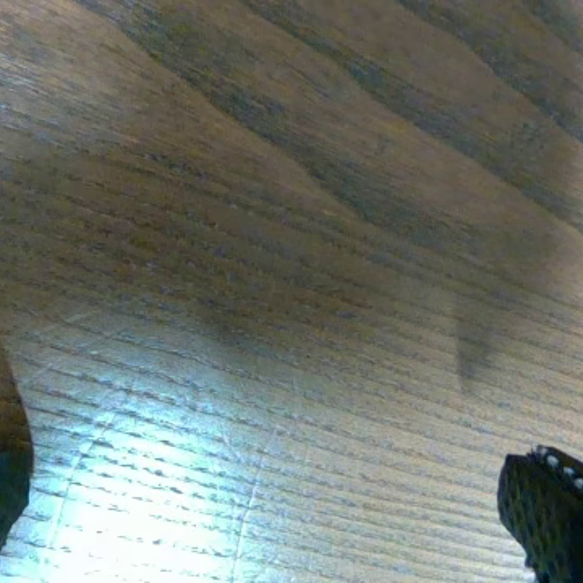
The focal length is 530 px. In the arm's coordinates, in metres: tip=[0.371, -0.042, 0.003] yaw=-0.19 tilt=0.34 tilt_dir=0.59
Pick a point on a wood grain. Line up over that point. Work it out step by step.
Wood grain: pixel (355, 242)
Where the gripper would land: (248, 443)
Offset right in the picture ≈ 0.021 m
Offset up in the picture ≈ 0.041 m
Picture right, in the arm's axes = (cos(yaw), sin(yaw)) = (cos(-0.19), sin(-0.19)) = (0.982, -0.189)
Picture up, in the arm's axes = (-sin(yaw), cos(yaw)) = (0.189, 0.982)
Move = offset right * picture right + offset up * picture up = 0.021 * (0.982, -0.189) + 0.041 * (0.189, 0.982) = (0.028, 0.036) m
Goal = tip + move = (0.371, -0.042) + (0.028, 0.036) = (0.399, -0.006) m
Length of the move = sqrt(0.028^2 + 0.036^2) = 0.046 m
Lined up already (within 0.02 m)? 0.046 >= 0.02, so no
